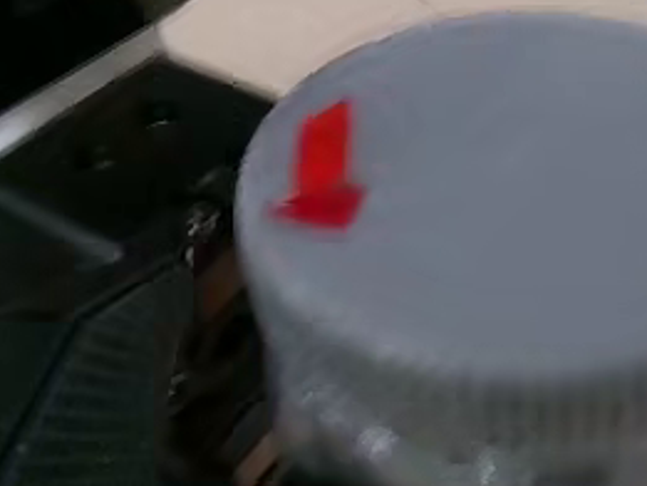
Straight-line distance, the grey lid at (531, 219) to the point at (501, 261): 0.2in.
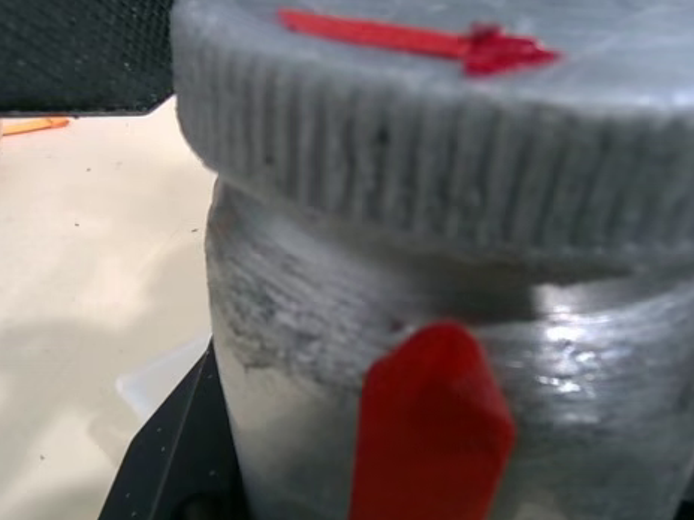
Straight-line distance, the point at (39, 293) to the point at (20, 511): 5.5in.
